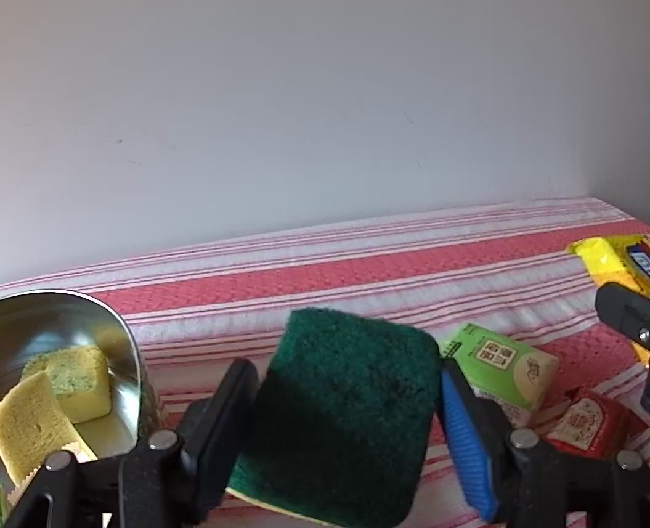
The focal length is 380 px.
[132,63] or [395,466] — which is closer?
[395,466]

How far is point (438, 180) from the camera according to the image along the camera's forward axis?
17.85 inches

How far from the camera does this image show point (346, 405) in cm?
9.9

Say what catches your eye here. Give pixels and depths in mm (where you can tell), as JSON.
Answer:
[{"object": "cracker packet", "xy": [644, 269], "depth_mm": 119}, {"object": "metal bowl", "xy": [133, 349]}, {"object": "red packet", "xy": [589, 423], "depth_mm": 137}, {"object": "pink striped cloth", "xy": [355, 269], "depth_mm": 341}, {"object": "green-and-yellow scouring sponge", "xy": [342, 417], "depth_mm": 96}]

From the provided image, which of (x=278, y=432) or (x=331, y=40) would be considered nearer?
(x=278, y=432)

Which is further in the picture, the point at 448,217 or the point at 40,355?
the point at 448,217

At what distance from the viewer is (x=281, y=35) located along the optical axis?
34.1 cm

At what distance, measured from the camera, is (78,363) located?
0.643 ft

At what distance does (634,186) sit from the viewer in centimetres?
53.4

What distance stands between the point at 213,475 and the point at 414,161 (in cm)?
42.5

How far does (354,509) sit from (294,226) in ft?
1.242

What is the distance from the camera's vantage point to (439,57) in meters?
0.381

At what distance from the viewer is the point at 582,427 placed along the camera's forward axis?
0.449 ft

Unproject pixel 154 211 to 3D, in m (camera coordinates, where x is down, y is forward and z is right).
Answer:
(-0.061, 0.397, -0.195)

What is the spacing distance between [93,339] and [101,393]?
0.043 metres

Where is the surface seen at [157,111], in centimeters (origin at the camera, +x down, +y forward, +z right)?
(-16.2, 35.0, -18.0)

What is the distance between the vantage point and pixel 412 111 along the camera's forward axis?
406 mm

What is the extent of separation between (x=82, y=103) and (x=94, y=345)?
279 millimetres
